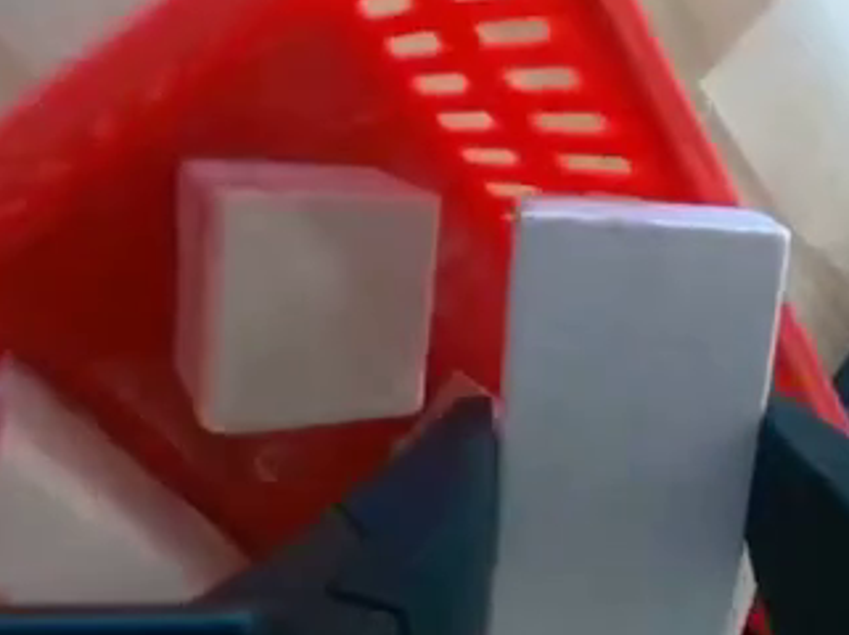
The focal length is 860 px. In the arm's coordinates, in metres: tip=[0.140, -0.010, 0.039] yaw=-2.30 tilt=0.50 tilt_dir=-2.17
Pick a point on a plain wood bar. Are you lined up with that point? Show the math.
Plain wood bar: pixel (633, 440)
Spot straight below the gripper: (623, 428)
Gap right in the picture ≈ -0.008 m
Gap up in the picture ≈ 0.006 m
Picture right, in the arm's axes = (cos(yaw), sin(yaw)) = (cos(-2.30), sin(-2.30)) = (-0.666, -0.746)
Picture up, in the arm's axes = (-sin(yaw), cos(yaw)) = (0.746, -0.666)
Move = gap right × picture right + gap up × picture up = -0.008 × (-0.666, -0.746) + 0.006 × (0.746, -0.666) = (0.010, 0.002) m
New position = tip + move = (0.140, -0.010) + (0.010, 0.002) = (0.150, -0.008) m
Length of the move = √(0.010² + 0.002²) = 0.010 m
Lined up (within 0.02 m)? 0.010 < 0.02, so yes
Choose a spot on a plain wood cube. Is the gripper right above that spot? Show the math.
Plain wood cube: pixel (305, 300)
Spot straight below the gripper: (623, 428)
Gap right in the picture ≈ -0.032 m
Gap up in the picture ≈ 0.013 m
Picture right, in the arm's axes = (cos(yaw), sin(yaw)) = (cos(-2.30), sin(-2.30)) = (-0.666, -0.746)
Picture up, in the arm's axes = (-sin(yaw), cos(yaw)) = (0.746, -0.666)
Move = gap right × picture right + gap up × picture up = -0.032 × (-0.666, -0.746) + 0.013 × (0.746, -0.666) = (0.031, 0.015) m
New position = tip + move = (0.140, -0.010) + (0.031, 0.015) = (0.171, 0.005) m
Length of the move = √(0.031² + 0.015²) = 0.034 m
Lined up (within 0.02 m)? 0.034 ≥ 0.02, so no
